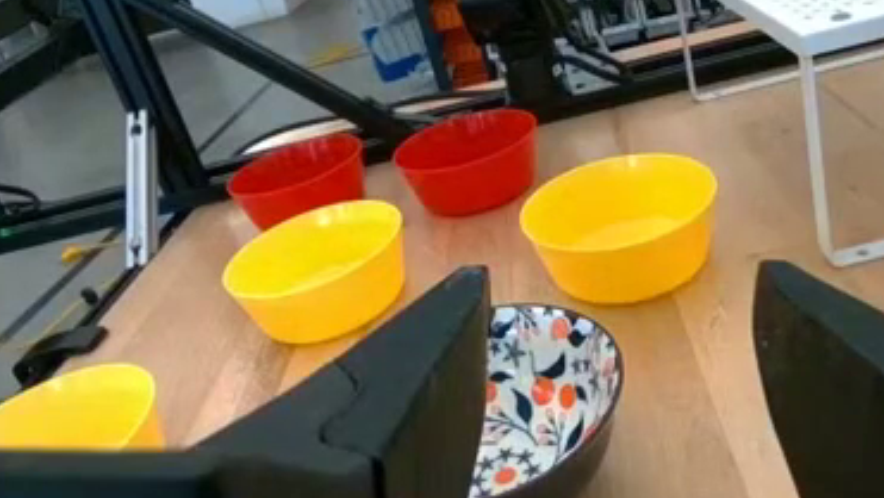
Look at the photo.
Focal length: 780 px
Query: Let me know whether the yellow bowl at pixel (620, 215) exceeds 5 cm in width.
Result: yes
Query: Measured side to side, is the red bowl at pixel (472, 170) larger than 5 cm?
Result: yes
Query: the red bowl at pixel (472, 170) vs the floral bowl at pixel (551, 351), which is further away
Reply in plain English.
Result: The red bowl lies farther out.
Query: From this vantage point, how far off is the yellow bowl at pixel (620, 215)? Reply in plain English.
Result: 52.1 cm, roughly.
